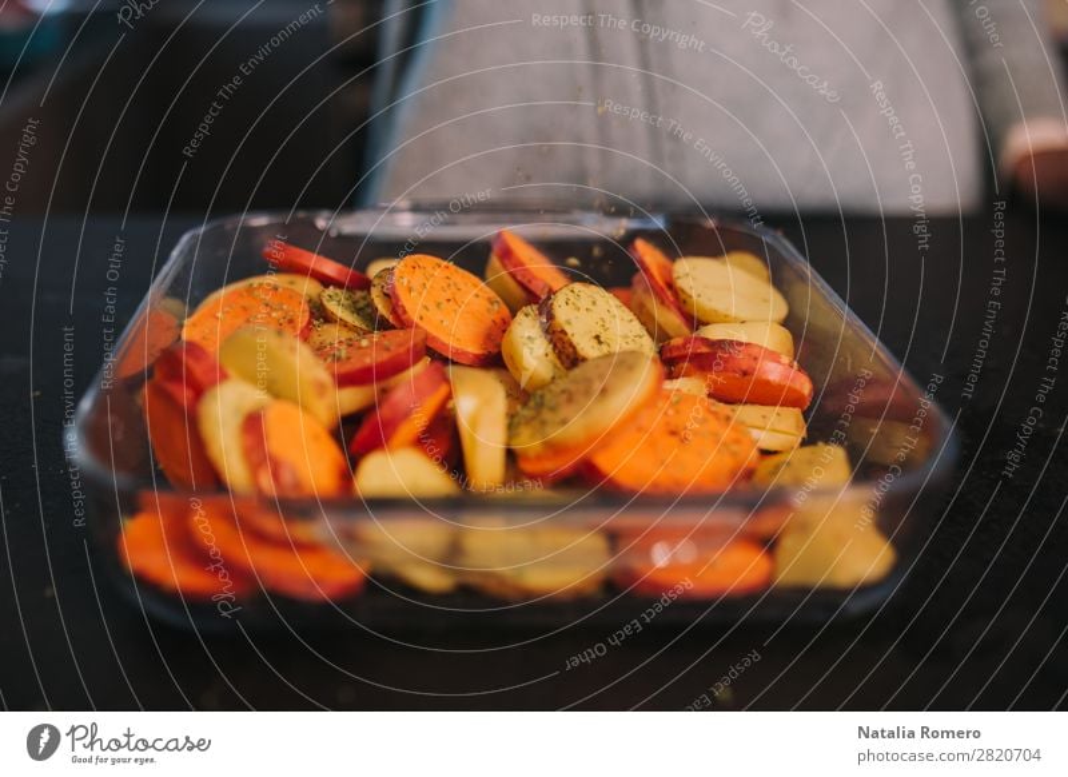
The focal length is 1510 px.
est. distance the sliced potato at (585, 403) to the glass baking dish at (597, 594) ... 6.6 cm
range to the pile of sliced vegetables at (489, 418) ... 53.9 cm
